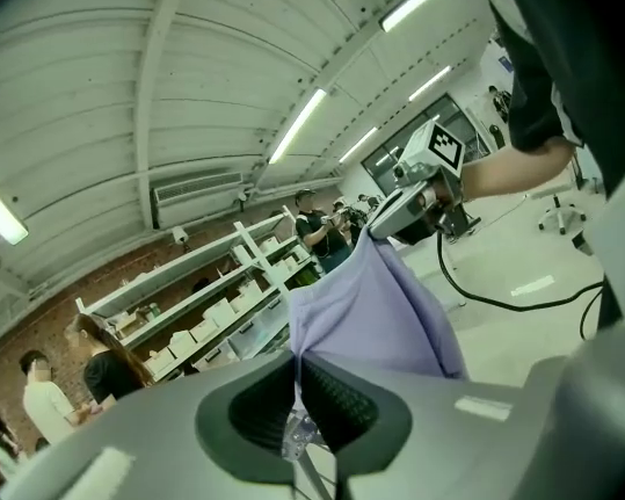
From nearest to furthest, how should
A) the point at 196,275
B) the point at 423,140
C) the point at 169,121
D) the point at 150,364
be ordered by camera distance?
the point at 423,140 < the point at 150,364 < the point at 169,121 < the point at 196,275

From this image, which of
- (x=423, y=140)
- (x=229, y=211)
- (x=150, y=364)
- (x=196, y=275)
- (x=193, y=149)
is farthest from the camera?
(x=229, y=211)

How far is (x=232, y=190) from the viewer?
8.121 ft

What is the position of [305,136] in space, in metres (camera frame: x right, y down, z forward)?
(-0.093, -2.139, 3.001)

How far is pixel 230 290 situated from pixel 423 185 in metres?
2.57

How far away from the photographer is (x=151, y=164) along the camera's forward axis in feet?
4.40

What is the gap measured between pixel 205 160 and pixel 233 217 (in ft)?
4.14

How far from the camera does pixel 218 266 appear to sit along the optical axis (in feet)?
7.77

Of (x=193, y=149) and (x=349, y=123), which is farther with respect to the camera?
(x=349, y=123)

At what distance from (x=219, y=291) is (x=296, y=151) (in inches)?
117.73

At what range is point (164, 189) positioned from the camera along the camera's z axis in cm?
153.8

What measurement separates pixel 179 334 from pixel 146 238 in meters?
1.45

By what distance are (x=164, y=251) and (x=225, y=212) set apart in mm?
1176

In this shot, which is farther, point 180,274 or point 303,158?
point 303,158

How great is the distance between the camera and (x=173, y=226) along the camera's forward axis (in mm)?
2083

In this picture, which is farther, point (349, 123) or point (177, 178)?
point (349, 123)

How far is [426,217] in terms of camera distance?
0.825 feet

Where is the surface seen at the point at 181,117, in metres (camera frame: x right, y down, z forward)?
(-1.209, -1.315, 1.196)

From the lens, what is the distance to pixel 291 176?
4.31 meters

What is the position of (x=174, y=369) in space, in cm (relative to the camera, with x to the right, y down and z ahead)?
(-131.4, 114.5, 115.0)

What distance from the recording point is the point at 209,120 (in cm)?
145.5

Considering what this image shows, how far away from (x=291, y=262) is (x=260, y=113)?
2.07 metres

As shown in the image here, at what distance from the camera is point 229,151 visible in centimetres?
210.8
